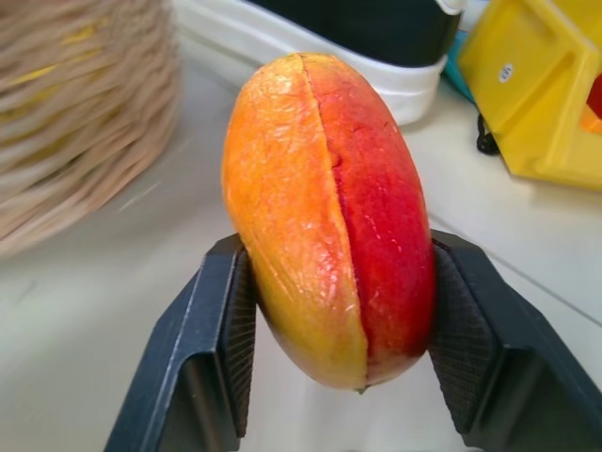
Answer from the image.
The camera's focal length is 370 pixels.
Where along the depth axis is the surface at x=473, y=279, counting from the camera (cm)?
Estimated at 6.7cm.
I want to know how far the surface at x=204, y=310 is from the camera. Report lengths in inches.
Looks like 2.5in.
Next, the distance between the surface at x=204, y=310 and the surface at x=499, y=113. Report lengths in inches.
About 10.8in apart.
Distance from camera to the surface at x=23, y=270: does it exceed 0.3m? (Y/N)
N
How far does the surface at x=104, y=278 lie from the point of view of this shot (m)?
About 0.159m.
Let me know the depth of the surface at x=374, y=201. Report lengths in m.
Close to 0.068m.
